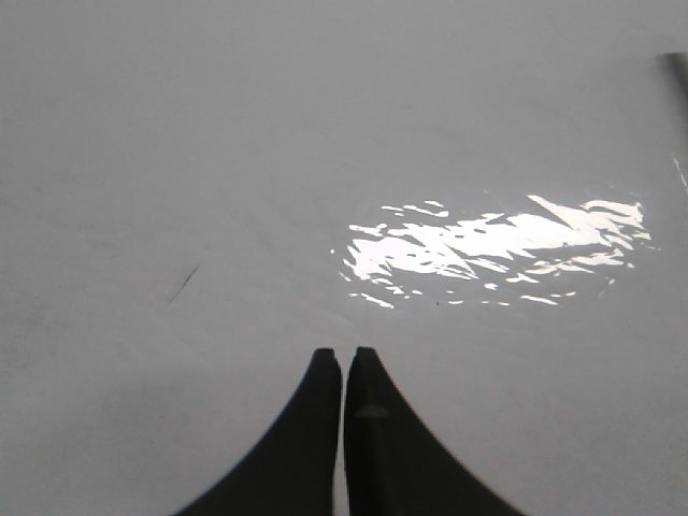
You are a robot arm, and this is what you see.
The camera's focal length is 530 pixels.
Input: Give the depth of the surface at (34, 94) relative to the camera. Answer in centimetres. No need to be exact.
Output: 23 centimetres.
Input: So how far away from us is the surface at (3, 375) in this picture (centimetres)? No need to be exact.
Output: 18 centimetres.
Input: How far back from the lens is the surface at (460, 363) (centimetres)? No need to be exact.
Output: 18 centimetres.
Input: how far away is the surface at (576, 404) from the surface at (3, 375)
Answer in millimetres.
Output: 189 millimetres.
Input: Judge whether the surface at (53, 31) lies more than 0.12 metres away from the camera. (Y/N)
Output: Y.
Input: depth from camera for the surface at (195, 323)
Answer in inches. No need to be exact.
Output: 7 inches.
